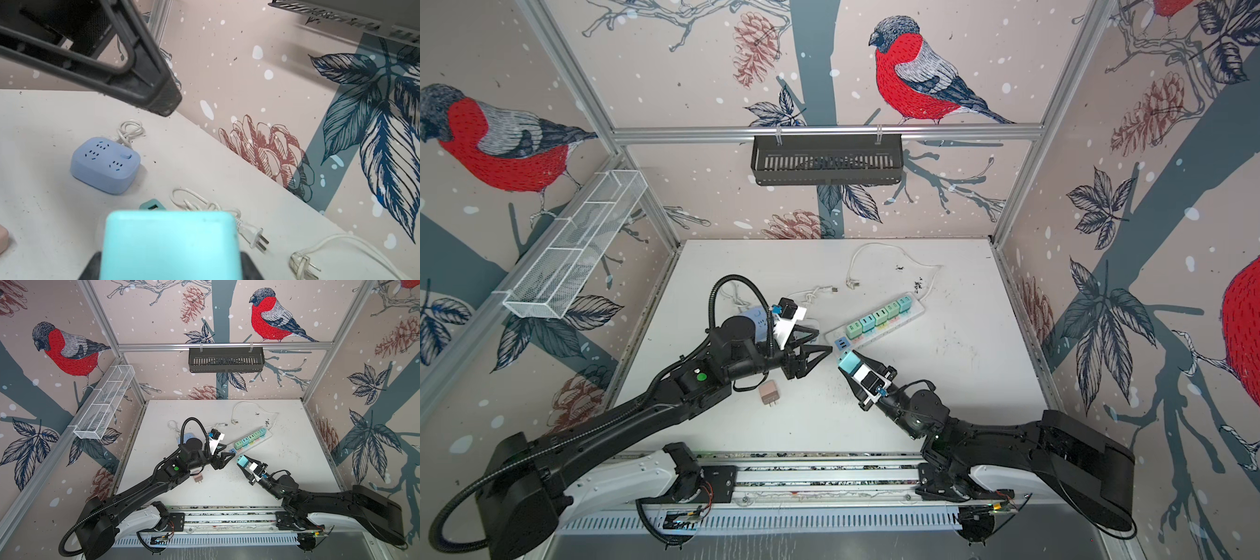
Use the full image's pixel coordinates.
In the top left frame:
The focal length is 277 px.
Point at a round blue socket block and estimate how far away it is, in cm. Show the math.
Location: (105, 170)
Opposite edges: (73, 151), (135, 177)
Size in the image = √((135 − 73)² + (177 − 151)²) = 67 px
Actual size ≈ 10.3 cm
Distance = focal length × actual size / size in the image = 277 × 10.3 / 67 = 42.6 cm
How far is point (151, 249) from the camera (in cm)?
7.7
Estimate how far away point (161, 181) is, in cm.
49.2
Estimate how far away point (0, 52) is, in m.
0.102
